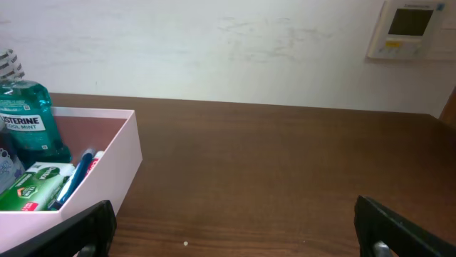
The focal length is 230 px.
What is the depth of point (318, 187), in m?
0.356
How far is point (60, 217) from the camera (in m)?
0.182
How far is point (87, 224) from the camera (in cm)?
7.3
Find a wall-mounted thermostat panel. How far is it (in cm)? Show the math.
Location: (406, 28)
Endpoints: (375, 29), (439, 29)
Size in the image = 439 − 375 = 64 px
True size ≈ 13.8 cm
Distance = focal length × true size / size in the image = 230 × 13.8 / 64 = 49.6 cm
